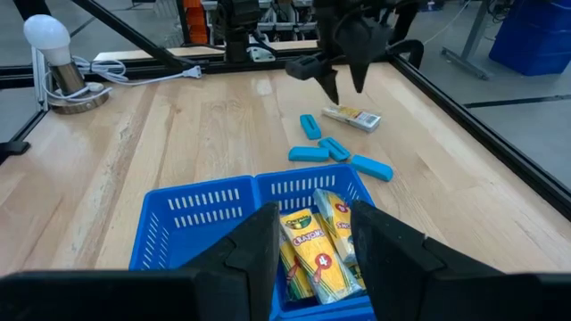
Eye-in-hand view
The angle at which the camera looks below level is 39°.
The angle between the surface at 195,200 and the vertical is 9°.
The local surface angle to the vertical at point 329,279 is 83°.
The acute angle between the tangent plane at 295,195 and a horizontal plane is 80°.
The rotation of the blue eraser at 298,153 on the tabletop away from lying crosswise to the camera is 6°.
